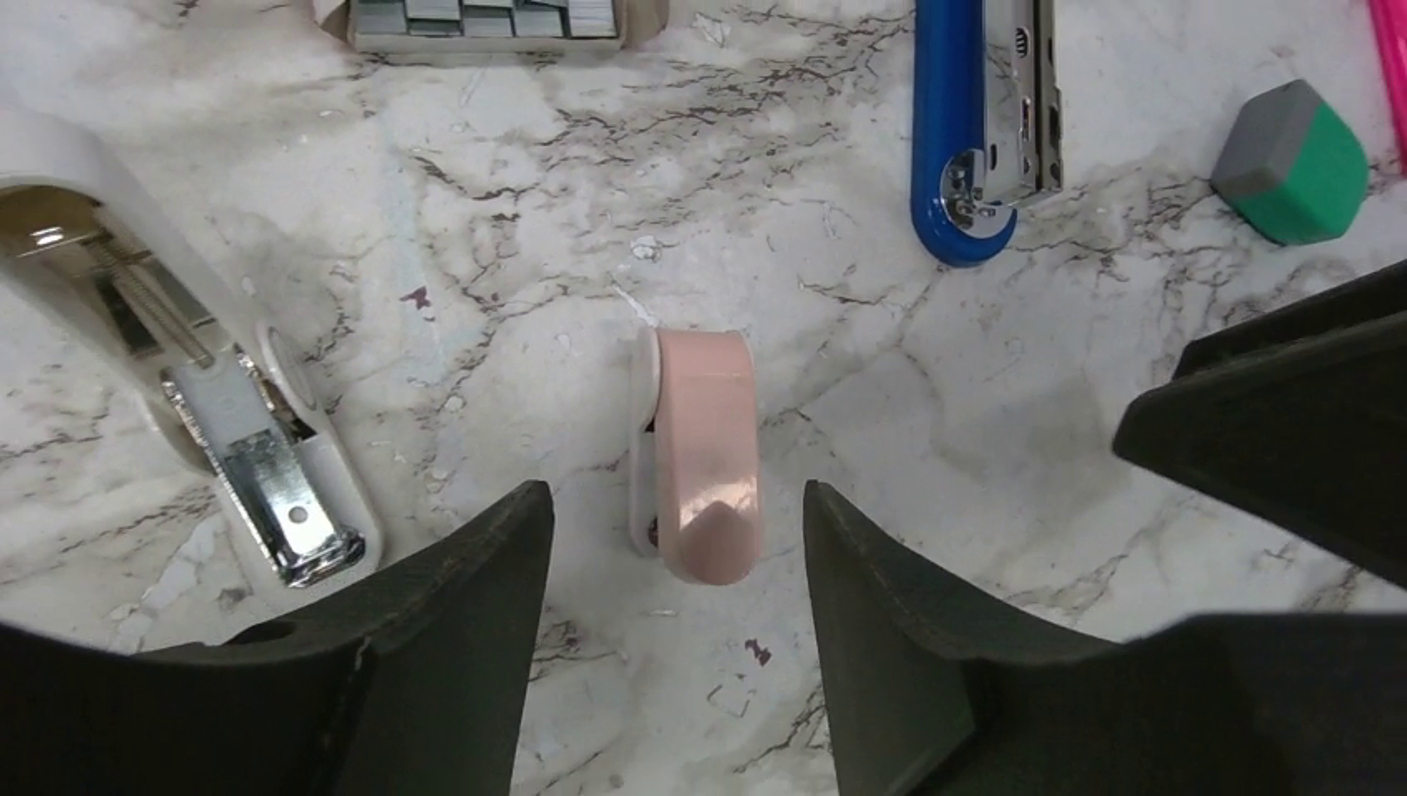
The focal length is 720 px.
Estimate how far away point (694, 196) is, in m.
0.21
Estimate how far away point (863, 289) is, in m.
0.23
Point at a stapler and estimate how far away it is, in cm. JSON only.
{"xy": [971, 150], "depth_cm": 22.2}
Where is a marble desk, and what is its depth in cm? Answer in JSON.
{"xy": [498, 249], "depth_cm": 19.0}
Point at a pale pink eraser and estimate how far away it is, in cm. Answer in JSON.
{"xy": [705, 456], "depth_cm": 16.9}
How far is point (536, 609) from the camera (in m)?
0.13
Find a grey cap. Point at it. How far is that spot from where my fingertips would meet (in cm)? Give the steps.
Where the fingertips would meet: pixel (675, 497), depth ~ 14.9 cm
Grey cap: pixel (1266, 138), depth ~ 25.9 cm
Ahead = object depth - fingertip depth = 25.9 - 14.9 = 11.0 cm
Right of the fingertips ~ 21.0 cm
Down from the fingertips ~ -11.7 cm
Total distance = sqrt(ahead**2 + right**2 + down**2) = sqrt(11.0**2 + 21.0**2 + (-11.7)**2) = 26.4 cm
